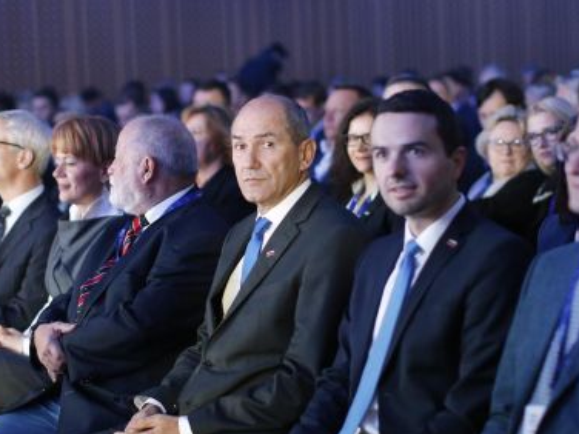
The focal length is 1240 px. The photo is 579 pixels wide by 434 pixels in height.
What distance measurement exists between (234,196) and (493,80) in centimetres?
240

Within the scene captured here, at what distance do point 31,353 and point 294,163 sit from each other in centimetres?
125

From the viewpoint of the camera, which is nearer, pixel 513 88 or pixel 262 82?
pixel 513 88

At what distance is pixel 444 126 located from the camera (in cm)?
303

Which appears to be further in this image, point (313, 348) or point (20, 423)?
point (20, 423)

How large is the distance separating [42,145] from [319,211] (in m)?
1.92

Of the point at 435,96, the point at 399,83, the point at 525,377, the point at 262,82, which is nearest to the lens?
the point at 525,377

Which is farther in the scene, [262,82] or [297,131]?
[262,82]

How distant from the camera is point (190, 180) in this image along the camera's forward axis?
167 inches

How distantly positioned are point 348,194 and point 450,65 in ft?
40.5

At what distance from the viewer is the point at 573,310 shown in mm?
2505

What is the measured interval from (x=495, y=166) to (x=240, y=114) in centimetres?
183

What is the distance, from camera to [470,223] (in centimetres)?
295

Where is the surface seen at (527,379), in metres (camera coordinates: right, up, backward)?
(0.48, -0.33, -2.53)

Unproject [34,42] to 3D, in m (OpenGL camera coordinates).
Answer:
(-3.07, 2.11, -14.80)

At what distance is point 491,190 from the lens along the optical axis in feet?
17.3

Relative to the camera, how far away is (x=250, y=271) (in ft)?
11.6

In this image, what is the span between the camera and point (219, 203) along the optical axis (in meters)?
5.33

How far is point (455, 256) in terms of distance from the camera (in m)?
2.88

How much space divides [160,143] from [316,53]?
12.4 meters

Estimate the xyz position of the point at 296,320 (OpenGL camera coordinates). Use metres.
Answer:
(0.02, -0.28, -3.35)

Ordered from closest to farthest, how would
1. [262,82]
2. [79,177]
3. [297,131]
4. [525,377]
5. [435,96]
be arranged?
[525,377]
[435,96]
[297,131]
[79,177]
[262,82]

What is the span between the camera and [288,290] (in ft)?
11.1
